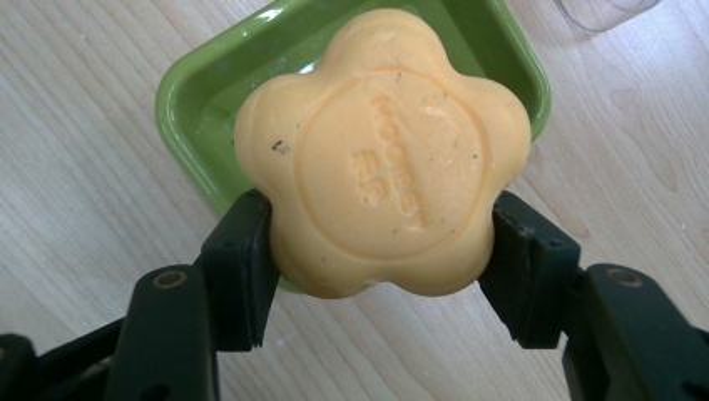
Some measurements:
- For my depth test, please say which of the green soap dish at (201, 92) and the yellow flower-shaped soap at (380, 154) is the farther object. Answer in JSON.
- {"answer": "green soap dish"}
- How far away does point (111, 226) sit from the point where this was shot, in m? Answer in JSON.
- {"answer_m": 0.147}
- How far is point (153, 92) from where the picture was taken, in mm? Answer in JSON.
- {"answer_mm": 147}
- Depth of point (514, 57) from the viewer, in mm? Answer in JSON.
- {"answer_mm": 128}
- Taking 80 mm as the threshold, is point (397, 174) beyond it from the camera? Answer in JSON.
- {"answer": false}
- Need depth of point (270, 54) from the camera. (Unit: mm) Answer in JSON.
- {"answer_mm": 128}
